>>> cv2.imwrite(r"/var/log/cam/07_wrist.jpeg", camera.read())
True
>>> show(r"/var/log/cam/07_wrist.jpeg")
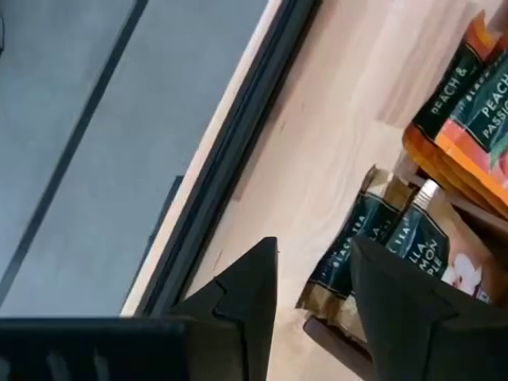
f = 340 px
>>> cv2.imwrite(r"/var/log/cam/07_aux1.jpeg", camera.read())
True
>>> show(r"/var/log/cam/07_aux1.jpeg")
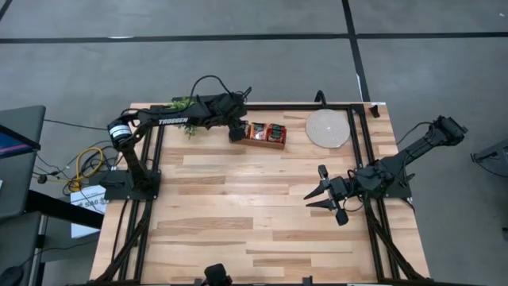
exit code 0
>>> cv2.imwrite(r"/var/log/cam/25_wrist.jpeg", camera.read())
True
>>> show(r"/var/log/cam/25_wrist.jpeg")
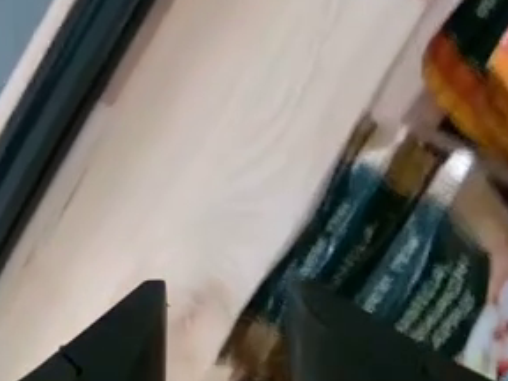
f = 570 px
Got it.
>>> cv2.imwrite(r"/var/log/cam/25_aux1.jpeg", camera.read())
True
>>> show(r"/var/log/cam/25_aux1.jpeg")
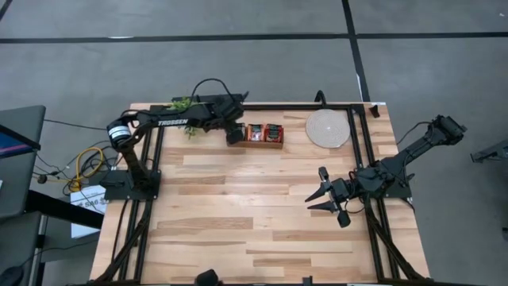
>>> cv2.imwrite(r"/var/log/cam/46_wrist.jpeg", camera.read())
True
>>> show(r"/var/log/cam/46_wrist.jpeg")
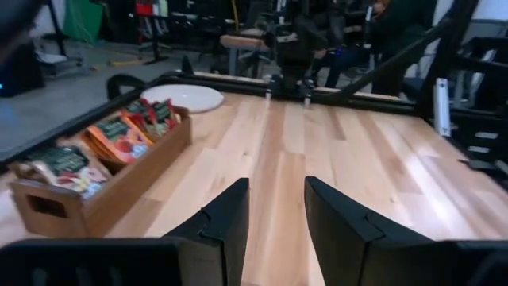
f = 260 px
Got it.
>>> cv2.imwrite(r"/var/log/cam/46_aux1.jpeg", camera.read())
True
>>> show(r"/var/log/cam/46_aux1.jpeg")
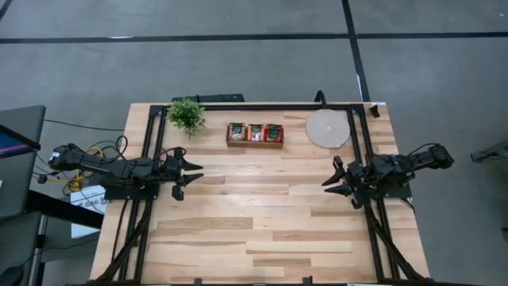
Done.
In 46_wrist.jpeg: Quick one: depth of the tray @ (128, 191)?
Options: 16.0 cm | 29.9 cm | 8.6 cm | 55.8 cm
29.9 cm
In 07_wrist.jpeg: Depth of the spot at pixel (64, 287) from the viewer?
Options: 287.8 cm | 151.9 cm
151.9 cm
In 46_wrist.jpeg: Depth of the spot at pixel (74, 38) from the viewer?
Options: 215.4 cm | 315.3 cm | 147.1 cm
315.3 cm
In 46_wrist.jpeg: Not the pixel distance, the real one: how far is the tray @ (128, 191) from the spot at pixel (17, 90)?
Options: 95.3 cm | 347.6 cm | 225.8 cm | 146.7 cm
347.6 cm
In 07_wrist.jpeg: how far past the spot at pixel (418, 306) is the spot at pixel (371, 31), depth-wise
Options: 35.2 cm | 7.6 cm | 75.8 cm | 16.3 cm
16.3 cm
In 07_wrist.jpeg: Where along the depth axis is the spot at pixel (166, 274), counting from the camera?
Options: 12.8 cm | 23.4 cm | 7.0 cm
23.4 cm
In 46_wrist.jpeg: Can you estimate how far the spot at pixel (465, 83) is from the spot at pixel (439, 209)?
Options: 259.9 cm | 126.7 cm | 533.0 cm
259.9 cm
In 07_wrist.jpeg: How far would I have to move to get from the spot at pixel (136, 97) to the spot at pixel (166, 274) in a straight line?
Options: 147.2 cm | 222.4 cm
147.2 cm
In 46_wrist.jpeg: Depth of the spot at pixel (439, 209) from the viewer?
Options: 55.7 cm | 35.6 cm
35.6 cm
